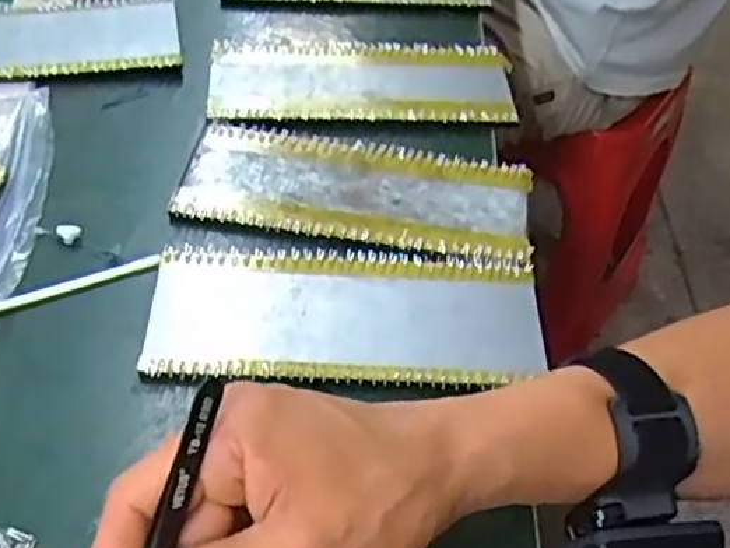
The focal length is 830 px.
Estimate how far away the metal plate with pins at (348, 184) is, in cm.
48.6
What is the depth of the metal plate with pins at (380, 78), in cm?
54.8
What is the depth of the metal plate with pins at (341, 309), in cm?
42.5
